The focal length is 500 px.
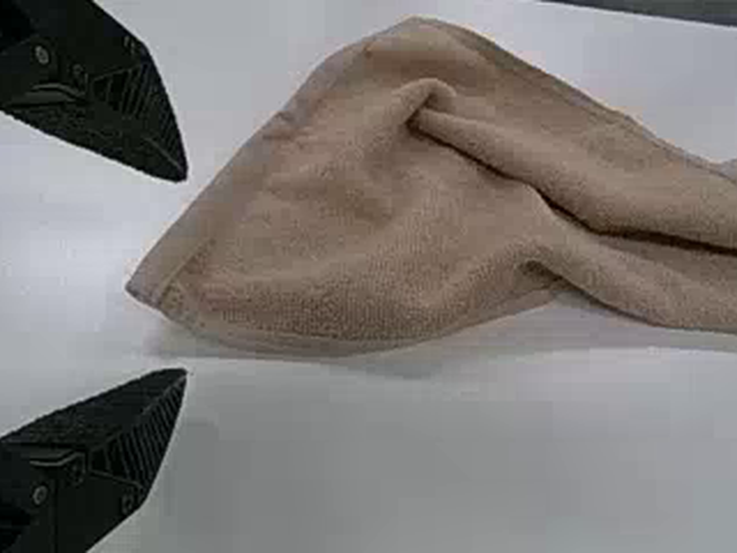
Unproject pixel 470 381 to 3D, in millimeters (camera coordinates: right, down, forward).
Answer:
(48, 49, 232)

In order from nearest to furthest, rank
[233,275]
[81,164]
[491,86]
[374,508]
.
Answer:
[374,508] < [233,275] < [81,164] < [491,86]

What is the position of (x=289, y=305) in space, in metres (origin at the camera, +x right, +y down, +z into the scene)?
(-0.036, 0.013, 0.225)

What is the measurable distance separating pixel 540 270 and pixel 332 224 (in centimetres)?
11.1

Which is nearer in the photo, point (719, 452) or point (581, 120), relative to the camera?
point (719, 452)

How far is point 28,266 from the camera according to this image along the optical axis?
24.5 cm

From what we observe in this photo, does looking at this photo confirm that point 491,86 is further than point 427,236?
Yes

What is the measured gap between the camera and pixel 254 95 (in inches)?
14.12

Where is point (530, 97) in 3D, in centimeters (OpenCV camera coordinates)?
(11.8, -12.9, 35.9)

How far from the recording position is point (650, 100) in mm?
421

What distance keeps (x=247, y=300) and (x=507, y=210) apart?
0.499ft

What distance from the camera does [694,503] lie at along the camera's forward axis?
21.2 cm

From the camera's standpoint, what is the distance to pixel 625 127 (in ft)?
1.073

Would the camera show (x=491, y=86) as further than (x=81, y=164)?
Yes

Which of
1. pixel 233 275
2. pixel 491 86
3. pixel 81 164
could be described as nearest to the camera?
pixel 233 275

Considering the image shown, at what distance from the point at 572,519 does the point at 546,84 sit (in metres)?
0.291

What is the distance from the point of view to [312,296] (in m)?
0.225

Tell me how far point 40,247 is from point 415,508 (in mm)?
220

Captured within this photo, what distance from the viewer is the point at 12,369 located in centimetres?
21.1

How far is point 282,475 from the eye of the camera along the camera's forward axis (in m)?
0.196

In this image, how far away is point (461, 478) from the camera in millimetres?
205

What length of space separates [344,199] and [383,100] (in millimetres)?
92

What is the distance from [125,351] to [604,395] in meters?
0.223
